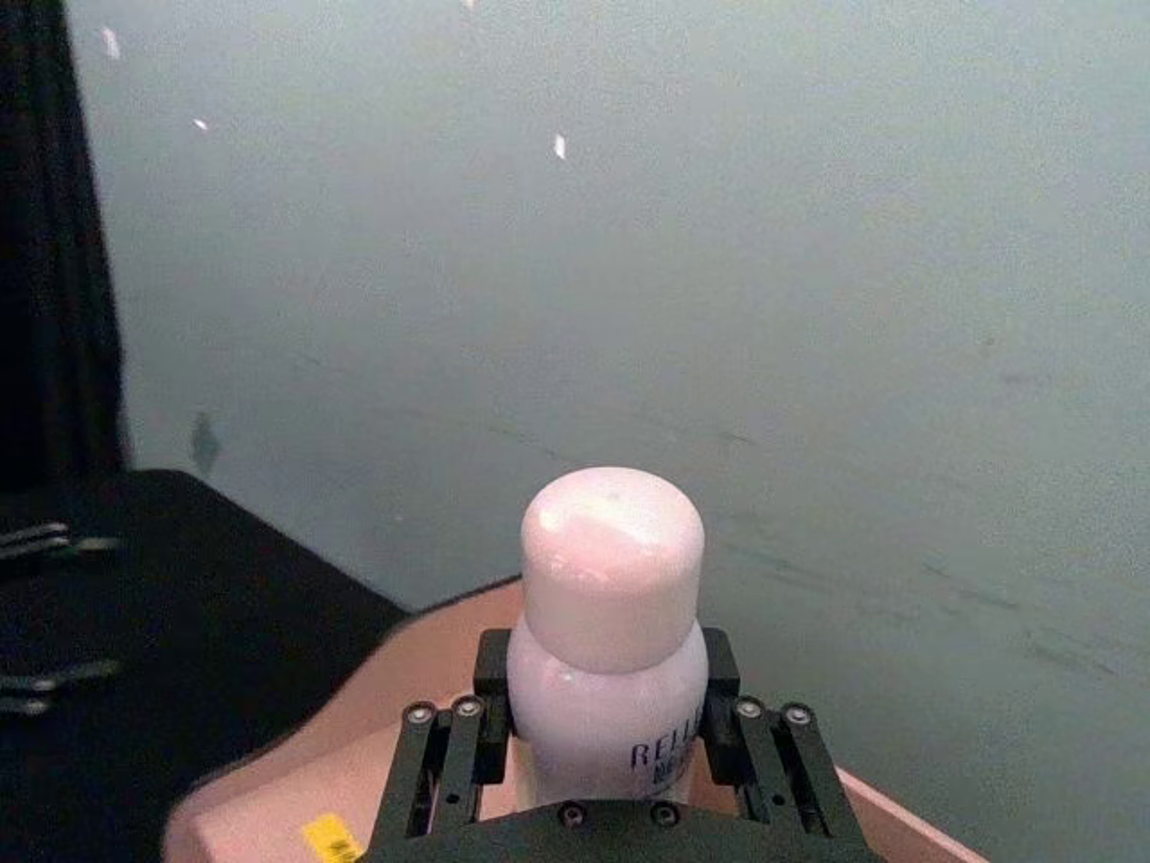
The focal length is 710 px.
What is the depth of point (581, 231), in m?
0.405
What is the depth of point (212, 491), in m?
0.774
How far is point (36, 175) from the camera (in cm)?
78.2
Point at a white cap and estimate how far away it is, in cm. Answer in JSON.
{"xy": [613, 538], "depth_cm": 12.1}
